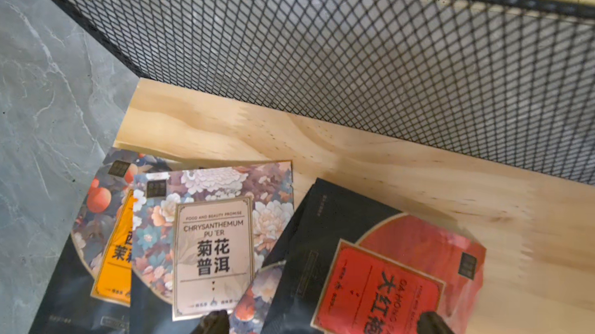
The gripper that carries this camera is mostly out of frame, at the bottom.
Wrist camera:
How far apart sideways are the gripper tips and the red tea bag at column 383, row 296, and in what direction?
right: 2.9 centimeters

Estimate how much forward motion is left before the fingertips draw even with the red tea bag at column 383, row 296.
around 2.5 centimeters

